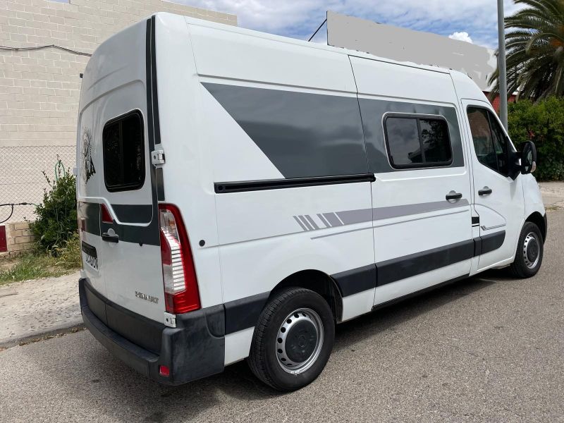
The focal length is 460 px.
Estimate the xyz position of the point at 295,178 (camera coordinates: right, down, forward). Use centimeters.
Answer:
(9, -24, 332)

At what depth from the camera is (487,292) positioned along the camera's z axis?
549cm

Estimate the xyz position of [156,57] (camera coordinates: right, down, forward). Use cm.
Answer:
(-77, -95, 279)

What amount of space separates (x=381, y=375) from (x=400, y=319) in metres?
1.29

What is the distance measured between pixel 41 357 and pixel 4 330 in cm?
93

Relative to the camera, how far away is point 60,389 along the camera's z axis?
3.68 m

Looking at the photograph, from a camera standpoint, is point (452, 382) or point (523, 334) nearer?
point (452, 382)

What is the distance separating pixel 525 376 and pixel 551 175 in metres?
16.6

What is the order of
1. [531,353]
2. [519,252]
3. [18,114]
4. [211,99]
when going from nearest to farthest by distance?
[211,99], [531,353], [519,252], [18,114]

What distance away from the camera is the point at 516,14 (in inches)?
734

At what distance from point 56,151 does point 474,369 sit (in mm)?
9781

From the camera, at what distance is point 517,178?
5480 mm

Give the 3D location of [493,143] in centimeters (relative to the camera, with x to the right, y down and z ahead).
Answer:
(242, -78, 523)

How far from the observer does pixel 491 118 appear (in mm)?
5281

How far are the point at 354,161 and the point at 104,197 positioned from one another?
1989 millimetres

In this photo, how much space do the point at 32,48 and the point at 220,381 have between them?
9545 mm

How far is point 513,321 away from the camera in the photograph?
450 cm

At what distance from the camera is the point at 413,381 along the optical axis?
11.3 ft

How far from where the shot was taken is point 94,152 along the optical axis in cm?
365

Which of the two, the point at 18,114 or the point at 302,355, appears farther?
the point at 18,114

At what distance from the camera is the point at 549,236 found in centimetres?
870

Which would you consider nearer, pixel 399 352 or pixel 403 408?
pixel 403 408

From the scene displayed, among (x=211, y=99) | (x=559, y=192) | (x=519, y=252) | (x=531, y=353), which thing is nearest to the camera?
(x=211, y=99)
